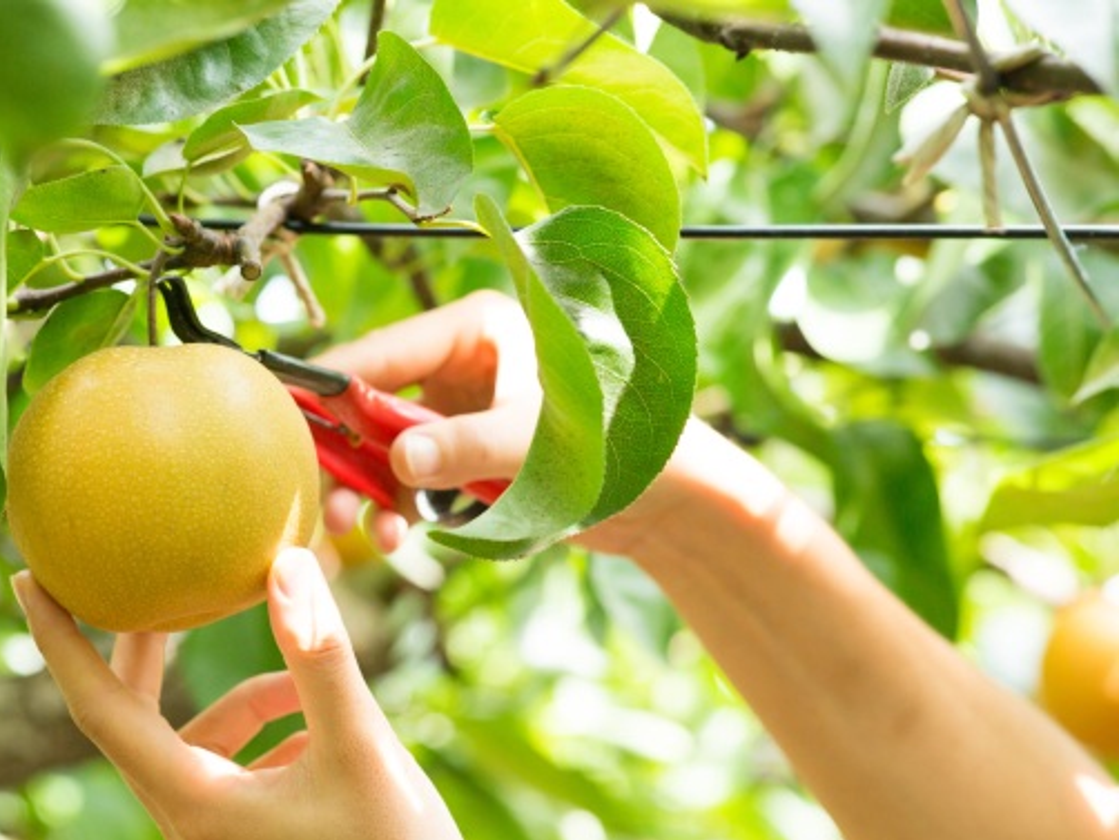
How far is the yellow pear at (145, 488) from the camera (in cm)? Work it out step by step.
Endpoints: (6, 488), (322, 488)
Physical size ~ 11.5 cm
Size in pixels = 322 - 6 = 316 px
Focal length ~ 1460 px
Distance = focal length * physical size / size in pixels = 1460 * 11.5 / 316 = 53.1 cm
